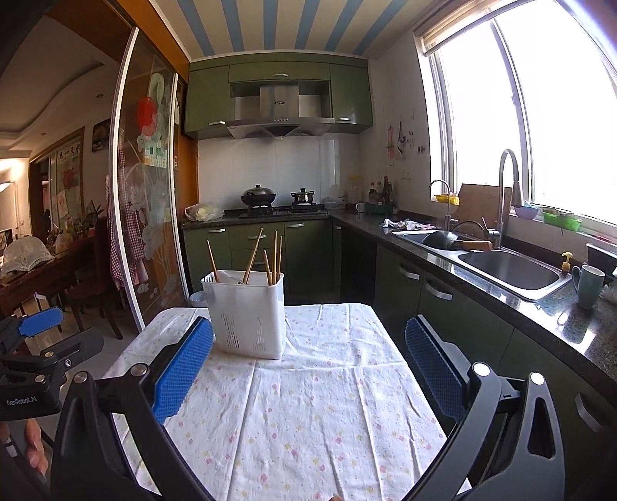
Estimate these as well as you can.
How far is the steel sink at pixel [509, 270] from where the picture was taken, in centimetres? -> 69.9 centimeters
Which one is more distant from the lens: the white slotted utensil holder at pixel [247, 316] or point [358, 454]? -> the white slotted utensil holder at pixel [247, 316]
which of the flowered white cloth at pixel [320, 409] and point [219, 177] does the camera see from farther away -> point [219, 177]
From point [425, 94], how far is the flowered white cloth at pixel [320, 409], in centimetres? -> 183.6 centimeters
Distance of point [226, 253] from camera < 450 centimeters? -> yep
